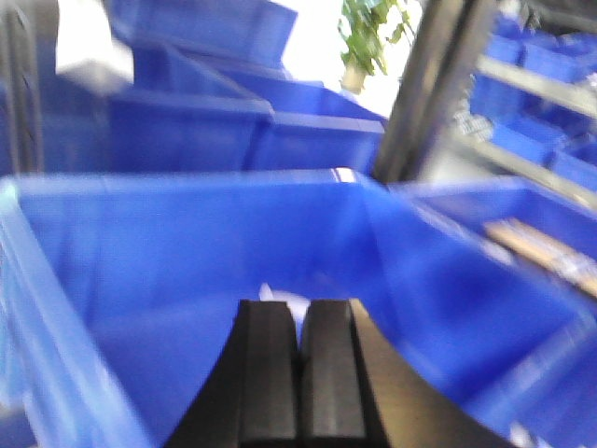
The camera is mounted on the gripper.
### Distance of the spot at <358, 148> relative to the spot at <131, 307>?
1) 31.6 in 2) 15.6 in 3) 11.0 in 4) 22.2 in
4) 22.2 in

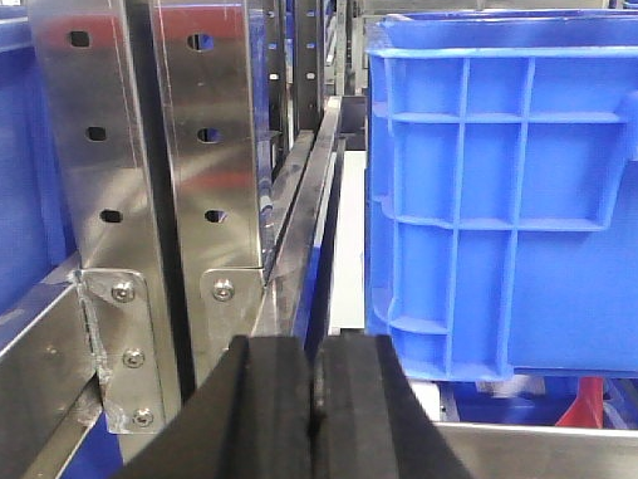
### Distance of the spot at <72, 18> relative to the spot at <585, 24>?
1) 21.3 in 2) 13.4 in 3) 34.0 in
1) 21.3 in

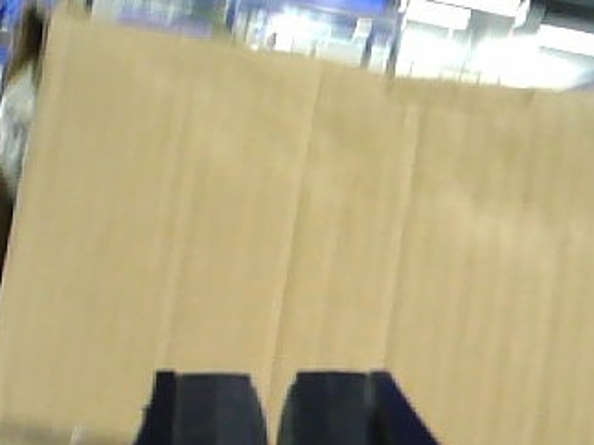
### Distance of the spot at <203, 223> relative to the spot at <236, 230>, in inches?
0.5 in

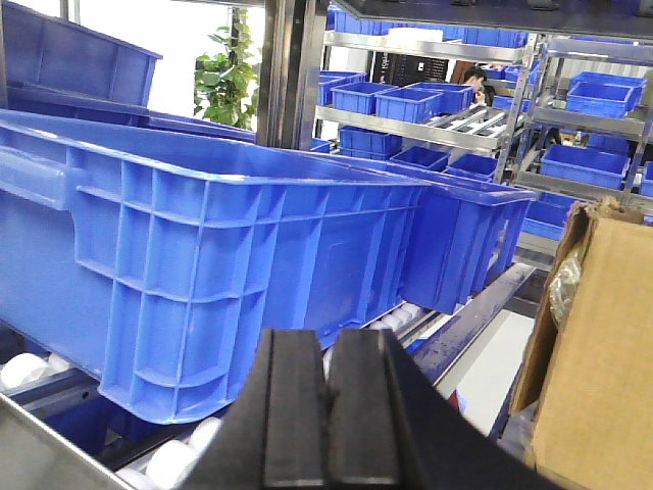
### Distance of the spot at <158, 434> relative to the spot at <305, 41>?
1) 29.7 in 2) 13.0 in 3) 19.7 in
1) 29.7 in

